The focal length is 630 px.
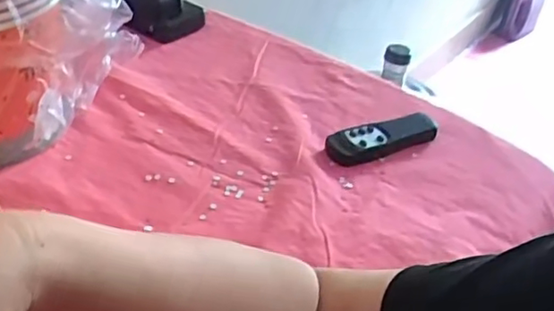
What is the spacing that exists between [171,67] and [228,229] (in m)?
0.257

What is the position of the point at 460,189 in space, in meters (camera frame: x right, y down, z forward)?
(0.164, 0.030, 0.569)

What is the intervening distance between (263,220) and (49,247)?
0.973 feet

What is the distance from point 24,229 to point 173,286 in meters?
0.078

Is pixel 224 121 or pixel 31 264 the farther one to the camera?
pixel 224 121

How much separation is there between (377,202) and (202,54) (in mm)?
288

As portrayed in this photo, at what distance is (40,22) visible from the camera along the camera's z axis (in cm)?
47.1

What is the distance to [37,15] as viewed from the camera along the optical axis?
0.465m

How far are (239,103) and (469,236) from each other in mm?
261

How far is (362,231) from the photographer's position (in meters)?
0.498

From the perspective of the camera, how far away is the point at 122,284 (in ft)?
0.802

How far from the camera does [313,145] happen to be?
60.2 cm

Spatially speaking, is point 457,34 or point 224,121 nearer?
point 224,121

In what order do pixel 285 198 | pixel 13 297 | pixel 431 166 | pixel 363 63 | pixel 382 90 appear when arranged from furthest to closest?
pixel 363 63, pixel 382 90, pixel 431 166, pixel 285 198, pixel 13 297

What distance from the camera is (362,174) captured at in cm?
57.1

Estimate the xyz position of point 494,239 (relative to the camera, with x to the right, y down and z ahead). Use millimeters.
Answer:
(178, 69, 522)

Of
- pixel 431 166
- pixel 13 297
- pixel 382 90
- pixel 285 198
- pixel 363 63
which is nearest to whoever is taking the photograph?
pixel 13 297

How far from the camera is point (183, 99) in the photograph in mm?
634

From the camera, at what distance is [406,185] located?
1.846 ft

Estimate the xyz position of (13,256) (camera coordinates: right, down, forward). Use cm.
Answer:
(-8.4, 3.3, 20.2)

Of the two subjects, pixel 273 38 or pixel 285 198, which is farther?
pixel 273 38

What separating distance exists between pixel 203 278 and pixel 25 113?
296mm

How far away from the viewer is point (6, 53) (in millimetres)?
460
